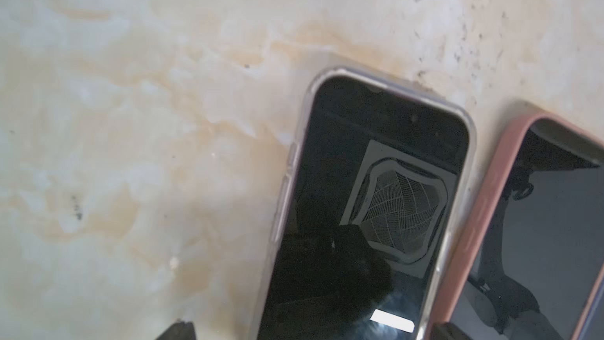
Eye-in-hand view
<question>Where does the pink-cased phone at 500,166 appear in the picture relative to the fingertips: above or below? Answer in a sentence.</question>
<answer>In the picture, the pink-cased phone at 500,166 is above the fingertips.</answer>
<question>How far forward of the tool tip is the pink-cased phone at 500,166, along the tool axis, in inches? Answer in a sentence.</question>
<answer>The fingertips would draw even with the pink-cased phone at 500,166 after a forward move of 1.7 inches.</answer>
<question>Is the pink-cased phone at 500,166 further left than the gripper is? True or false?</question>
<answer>False</answer>
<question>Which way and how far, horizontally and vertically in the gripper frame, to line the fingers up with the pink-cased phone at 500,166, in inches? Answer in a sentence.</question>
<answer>The alignment correction needed for the pink-cased phone at 500,166 in the end effector's frame is 3.5 inches to the right and 1.6 inches up.</answer>
